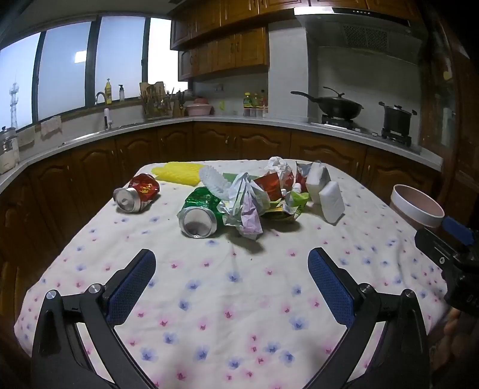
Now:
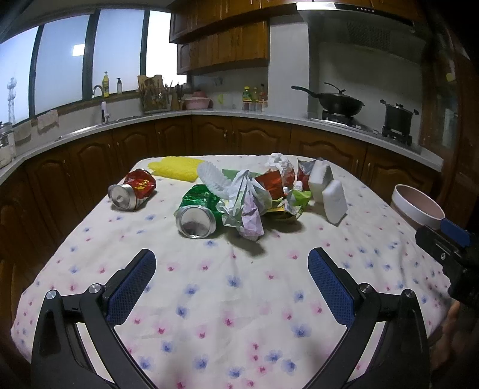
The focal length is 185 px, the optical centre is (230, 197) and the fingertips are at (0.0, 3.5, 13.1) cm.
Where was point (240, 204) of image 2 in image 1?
[240, 204]
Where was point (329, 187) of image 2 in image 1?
[326, 187]
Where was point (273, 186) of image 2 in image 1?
[271, 188]
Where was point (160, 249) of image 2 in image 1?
[163, 248]
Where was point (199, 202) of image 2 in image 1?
[201, 204]
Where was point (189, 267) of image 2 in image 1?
[191, 265]
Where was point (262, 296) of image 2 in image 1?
[261, 291]
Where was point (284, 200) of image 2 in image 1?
[282, 201]
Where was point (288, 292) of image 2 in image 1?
[286, 287]
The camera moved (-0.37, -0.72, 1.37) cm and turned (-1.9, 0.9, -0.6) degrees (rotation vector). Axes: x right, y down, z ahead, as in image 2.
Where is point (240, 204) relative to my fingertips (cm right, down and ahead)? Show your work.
Same point in image 1: (240, 204)
Lens distortion: small
With the camera's turn undone = (240, 204) rotated by (1.9, -0.9, 0.6) degrees = (237, 198)
Shift in y = 198 - 204 = -6 px, too small to triangulate
Depth by eye ≈ 22.3 cm
Right of the camera = (x - centre x) * depth / focal length = (240 - 230) * 22.3 / 185 = 1.2 cm
Down from the camera = (y - centre y) * depth / focal length = (204 - 197) * 22.3 / 185 = 0.8 cm
From the fingertips = (right, down, depth) - fingertips = (1.2, 0.8, 22.3) - (0.0, 3.5, 13.1) = (1.2, -2.7, 9.2) cm
Would the fingertips close on that exact spot? no
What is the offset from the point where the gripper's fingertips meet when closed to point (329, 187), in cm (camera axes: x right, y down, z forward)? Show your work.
Same point in image 1: (326, 187)
Lens distortion: too large to triangulate
Depth by eye ≈ 28.4 cm
Right of the camera ≈ 16.8 cm
Down from the camera ≈ -1.7 cm
From the fingertips = (right, down, depth) - fingertips = (16.8, -1.7, 28.4) - (0.0, 3.5, 13.1) = (16.8, -5.2, 15.3) cm
Would the fingertips close on that exact spot? no
